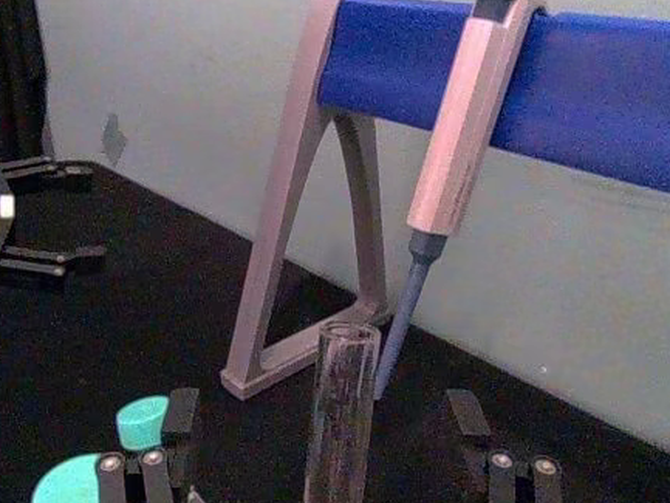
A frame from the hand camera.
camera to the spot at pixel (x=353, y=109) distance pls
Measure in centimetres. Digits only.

35.9

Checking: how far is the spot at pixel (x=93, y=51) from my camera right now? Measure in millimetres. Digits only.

778

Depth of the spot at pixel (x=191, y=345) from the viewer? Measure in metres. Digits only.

0.476

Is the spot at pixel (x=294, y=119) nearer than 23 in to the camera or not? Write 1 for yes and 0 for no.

1

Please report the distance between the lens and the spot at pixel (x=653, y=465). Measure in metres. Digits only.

0.399

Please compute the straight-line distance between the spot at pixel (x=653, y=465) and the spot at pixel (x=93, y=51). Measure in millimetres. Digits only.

757

